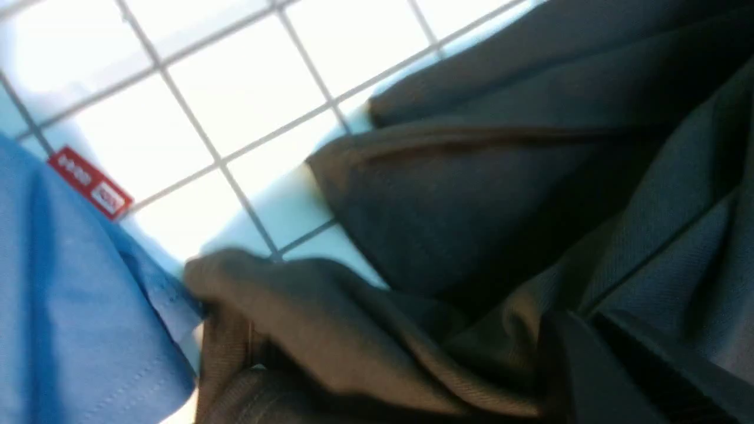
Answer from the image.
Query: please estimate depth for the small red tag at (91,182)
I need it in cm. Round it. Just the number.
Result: 18
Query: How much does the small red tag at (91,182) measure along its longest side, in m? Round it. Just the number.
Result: 0.03
